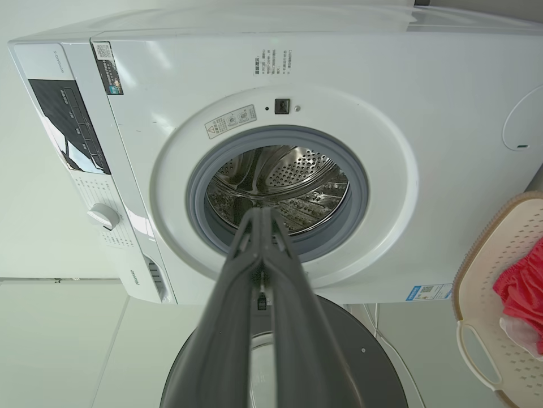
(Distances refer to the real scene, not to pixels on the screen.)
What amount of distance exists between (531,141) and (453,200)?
14.6 cm

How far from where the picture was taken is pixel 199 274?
25.18 inches

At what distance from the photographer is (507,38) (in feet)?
1.171

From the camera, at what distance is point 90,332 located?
113.4cm

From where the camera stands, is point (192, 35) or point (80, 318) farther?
point (80, 318)

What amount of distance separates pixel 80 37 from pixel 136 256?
43.1 cm

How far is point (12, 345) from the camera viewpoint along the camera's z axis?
1.092 metres

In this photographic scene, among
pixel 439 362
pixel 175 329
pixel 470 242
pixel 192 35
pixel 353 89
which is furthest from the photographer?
pixel 175 329

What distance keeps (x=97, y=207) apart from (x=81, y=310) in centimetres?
101.9

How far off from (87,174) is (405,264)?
670mm

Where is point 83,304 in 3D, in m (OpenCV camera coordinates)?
(-0.875, 0.466, 1.252)

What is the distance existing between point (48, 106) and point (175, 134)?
0.192 meters

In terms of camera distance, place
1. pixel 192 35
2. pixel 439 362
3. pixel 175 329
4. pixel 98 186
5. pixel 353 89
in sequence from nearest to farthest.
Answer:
1. pixel 192 35
2. pixel 353 89
3. pixel 98 186
4. pixel 439 362
5. pixel 175 329

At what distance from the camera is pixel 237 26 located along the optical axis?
368 mm

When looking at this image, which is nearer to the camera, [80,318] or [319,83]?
[319,83]

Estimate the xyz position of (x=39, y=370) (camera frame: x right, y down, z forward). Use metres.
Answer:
(-0.903, 0.651, 1.015)

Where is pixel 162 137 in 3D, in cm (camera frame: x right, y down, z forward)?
(-16.8, -10.2, 42.1)

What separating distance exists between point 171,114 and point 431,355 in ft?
3.327

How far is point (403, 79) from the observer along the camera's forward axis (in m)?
0.382

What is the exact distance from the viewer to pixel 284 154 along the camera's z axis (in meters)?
0.852

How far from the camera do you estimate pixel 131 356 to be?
105.4 centimetres

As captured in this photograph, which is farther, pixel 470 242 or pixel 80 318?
pixel 80 318

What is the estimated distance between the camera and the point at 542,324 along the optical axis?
0.436m
